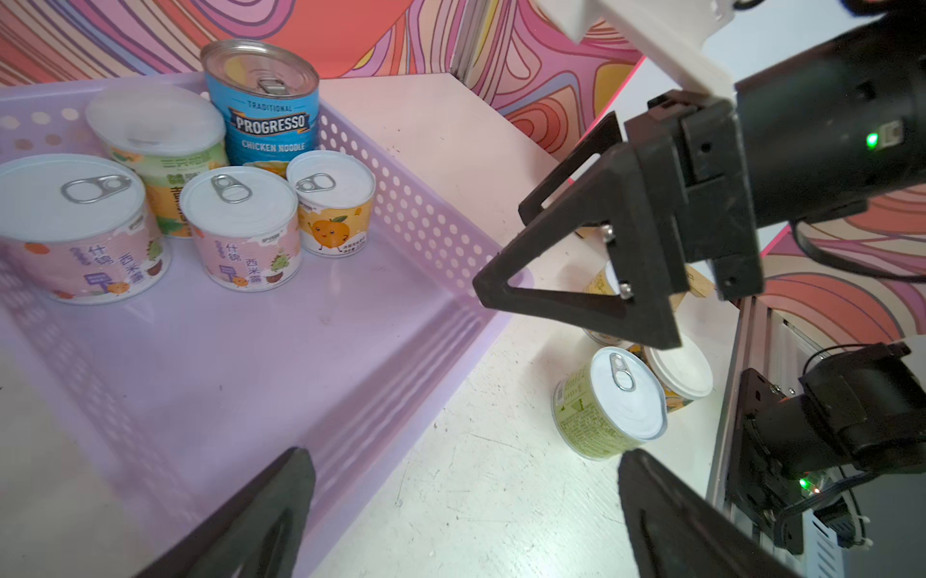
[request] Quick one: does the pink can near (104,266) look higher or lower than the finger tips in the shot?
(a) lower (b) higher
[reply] b
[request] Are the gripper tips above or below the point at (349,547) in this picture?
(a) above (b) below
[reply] a
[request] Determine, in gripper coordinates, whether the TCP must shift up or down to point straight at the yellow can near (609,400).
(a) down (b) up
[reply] a
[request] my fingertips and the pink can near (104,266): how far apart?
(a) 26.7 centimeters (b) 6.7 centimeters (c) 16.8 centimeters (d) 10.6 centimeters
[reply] a
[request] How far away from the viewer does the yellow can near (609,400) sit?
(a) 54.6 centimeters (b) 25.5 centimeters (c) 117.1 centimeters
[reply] b
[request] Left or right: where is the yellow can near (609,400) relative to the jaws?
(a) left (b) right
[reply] b
